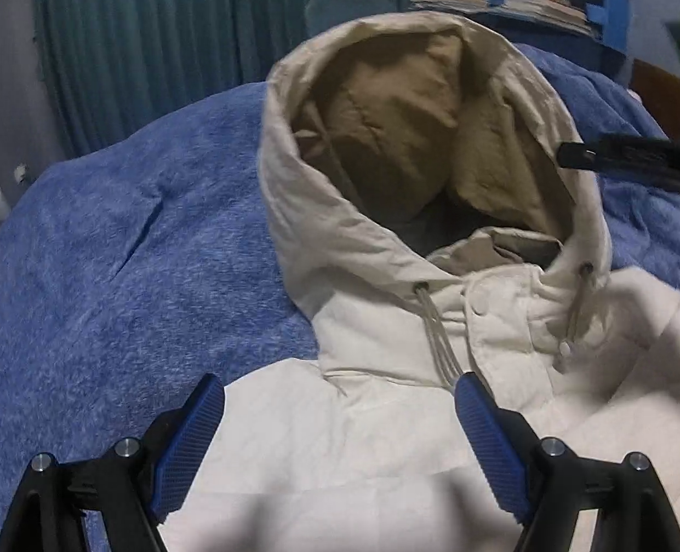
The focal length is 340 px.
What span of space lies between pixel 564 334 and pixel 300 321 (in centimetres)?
21.5

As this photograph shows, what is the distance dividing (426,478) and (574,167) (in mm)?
227

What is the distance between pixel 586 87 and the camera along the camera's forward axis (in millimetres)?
459

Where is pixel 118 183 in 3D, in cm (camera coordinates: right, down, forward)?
(-36.2, -15.5, 45.2)

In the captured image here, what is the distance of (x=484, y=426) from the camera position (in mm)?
85

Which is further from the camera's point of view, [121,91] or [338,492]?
[121,91]

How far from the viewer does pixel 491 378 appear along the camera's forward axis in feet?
0.661

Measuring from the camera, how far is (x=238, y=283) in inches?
11.59

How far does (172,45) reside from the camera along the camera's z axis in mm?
1369

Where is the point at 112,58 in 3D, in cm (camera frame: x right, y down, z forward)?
(-126.5, -123.3, 126.8)

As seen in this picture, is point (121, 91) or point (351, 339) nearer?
point (351, 339)

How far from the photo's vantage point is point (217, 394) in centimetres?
10.6

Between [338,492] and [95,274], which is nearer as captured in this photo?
[338,492]

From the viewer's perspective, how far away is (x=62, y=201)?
425mm

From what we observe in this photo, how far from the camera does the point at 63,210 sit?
16.28 inches

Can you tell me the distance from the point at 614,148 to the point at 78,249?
22.30 inches

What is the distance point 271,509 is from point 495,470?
0.149m
